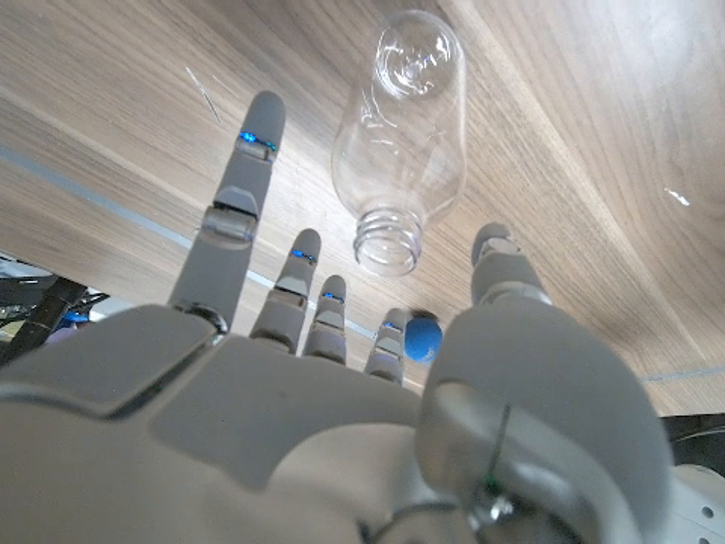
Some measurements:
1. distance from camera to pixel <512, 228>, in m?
0.294 m
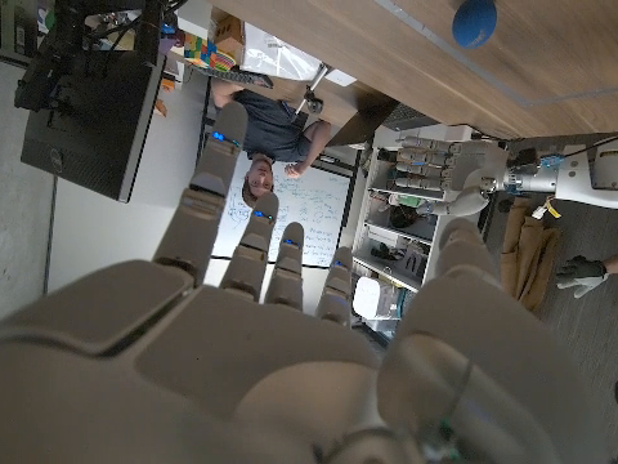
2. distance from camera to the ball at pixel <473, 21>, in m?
0.357 m
